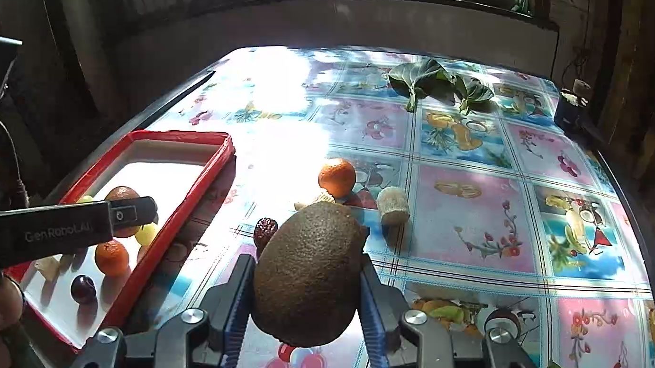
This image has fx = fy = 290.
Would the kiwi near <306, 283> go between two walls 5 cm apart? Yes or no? yes
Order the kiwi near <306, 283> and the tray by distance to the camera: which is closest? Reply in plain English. Going with the kiwi.
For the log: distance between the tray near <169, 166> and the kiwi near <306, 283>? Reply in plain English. Straight line: 32.7 cm.
